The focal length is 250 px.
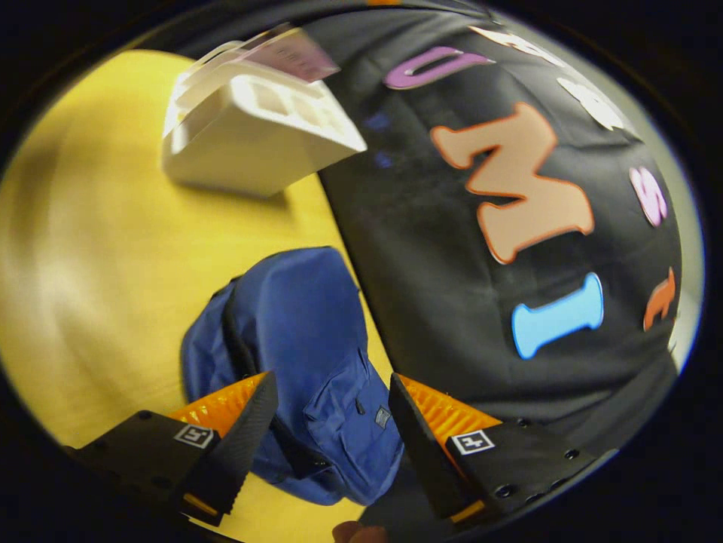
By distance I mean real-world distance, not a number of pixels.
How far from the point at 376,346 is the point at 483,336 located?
0.306 metres

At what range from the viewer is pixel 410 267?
616 millimetres

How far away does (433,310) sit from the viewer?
62.4 centimetres

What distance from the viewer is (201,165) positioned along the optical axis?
9.68 inches

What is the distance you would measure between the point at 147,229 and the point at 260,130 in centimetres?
19.3

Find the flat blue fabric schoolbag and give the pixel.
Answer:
[299, 339]

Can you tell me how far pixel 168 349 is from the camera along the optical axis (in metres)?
0.193

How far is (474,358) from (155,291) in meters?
0.755

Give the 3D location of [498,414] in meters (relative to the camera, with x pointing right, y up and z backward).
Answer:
(0.516, -0.578, -0.623)

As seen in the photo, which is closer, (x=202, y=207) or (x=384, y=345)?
(x=202, y=207)

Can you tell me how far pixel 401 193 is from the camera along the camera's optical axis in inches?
22.57

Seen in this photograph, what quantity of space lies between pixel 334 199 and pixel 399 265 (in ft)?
0.905

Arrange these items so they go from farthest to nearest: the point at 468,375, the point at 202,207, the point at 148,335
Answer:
1. the point at 468,375
2. the point at 202,207
3. the point at 148,335

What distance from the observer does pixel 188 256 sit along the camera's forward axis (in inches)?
9.92

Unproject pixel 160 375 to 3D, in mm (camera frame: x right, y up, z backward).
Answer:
(-218, -129, -171)

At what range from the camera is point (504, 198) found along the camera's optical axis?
0.475m

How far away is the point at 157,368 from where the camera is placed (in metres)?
0.171

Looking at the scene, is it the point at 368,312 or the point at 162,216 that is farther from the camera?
the point at 368,312
